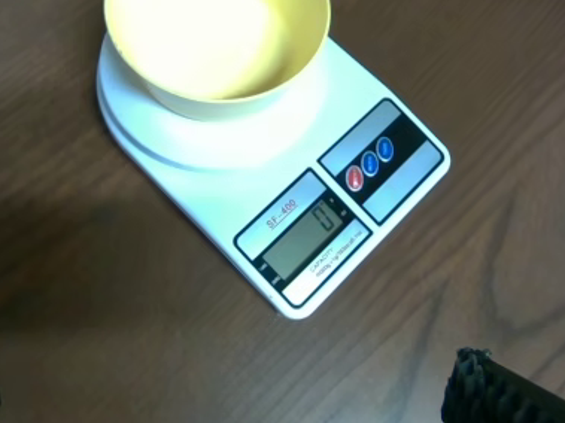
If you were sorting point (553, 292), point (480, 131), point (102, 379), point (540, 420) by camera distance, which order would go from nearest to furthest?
1. point (540, 420)
2. point (102, 379)
3. point (553, 292)
4. point (480, 131)

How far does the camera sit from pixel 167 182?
28.2 cm

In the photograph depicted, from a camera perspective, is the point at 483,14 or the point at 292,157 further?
the point at 483,14

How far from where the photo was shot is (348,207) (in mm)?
300

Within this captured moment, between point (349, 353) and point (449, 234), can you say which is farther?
point (449, 234)

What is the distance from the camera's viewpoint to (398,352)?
29.5cm

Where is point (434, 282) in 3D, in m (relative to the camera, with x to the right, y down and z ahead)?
(0.093, 0.044, 0.313)

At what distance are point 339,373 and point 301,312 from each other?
4.3 cm

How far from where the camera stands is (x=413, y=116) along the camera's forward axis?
325 millimetres

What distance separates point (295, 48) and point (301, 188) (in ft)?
0.267

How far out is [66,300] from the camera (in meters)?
0.272

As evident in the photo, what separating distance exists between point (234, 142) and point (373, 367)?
0.506ft

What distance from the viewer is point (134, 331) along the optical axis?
27.4cm

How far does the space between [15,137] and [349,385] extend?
10.21 inches

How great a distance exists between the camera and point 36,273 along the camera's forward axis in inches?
10.80

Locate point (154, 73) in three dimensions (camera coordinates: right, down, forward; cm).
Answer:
(-7.5, -8.1, 27.6)

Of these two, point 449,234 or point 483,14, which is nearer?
point 449,234

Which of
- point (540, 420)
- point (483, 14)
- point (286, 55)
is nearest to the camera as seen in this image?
point (540, 420)

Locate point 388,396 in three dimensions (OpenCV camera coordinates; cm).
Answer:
(6.0, 10.7, 28.6)

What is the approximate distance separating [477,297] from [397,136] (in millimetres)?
112

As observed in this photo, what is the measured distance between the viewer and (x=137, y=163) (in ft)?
0.951

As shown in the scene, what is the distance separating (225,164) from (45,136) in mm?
126

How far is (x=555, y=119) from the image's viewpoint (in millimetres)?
364
